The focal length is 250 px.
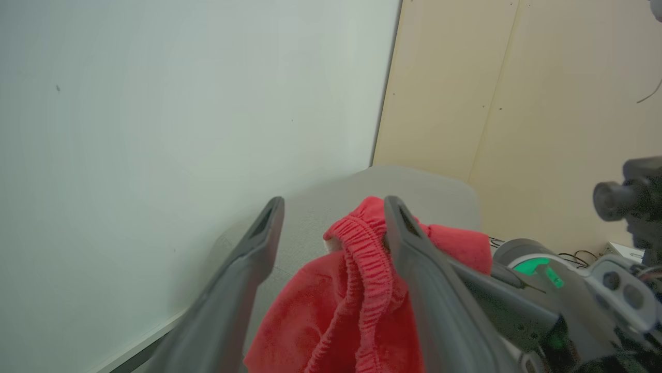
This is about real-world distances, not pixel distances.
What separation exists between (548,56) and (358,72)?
82.3 centimetres

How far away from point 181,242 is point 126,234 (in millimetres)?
129

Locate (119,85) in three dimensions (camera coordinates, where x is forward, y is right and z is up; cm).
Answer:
(39.1, -34.5, 18.5)

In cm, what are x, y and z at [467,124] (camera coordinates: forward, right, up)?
(121.2, 65.9, 36.6)

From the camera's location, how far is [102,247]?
0.428m

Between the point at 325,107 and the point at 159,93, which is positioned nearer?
the point at 159,93

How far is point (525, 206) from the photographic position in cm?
125.2

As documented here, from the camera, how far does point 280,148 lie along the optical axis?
0.815 metres

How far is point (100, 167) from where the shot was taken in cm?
39.7

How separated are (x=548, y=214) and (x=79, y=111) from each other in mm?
1710

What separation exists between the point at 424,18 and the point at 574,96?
719 millimetres

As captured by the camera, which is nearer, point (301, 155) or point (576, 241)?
point (301, 155)

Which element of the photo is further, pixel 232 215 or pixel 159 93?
pixel 232 215

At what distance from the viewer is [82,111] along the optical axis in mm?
357

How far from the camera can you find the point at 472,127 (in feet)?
3.982

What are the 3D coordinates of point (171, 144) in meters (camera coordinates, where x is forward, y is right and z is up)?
(0.500, -0.323, 0.110)

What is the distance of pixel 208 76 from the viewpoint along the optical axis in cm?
52.9

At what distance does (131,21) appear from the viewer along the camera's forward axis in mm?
378

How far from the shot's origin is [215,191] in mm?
634

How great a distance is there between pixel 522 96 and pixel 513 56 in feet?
0.588

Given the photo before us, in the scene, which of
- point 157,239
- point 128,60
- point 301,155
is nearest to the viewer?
point 128,60

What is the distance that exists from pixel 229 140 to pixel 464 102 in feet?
3.652

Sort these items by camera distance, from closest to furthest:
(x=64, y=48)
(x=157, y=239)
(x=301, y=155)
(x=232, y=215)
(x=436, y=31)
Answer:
1. (x=64, y=48)
2. (x=157, y=239)
3. (x=232, y=215)
4. (x=301, y=155)
5. (x=436, y=31)
